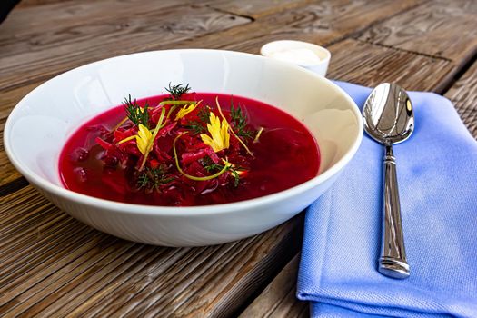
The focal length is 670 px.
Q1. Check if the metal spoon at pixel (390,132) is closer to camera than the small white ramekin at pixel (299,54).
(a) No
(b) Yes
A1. b

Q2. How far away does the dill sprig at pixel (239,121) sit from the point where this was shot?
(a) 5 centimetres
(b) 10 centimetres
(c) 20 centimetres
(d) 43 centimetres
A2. d

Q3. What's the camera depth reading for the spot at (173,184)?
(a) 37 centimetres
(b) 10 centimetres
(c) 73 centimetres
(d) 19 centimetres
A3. a

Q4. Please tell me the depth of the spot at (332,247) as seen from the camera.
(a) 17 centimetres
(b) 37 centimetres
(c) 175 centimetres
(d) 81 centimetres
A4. b

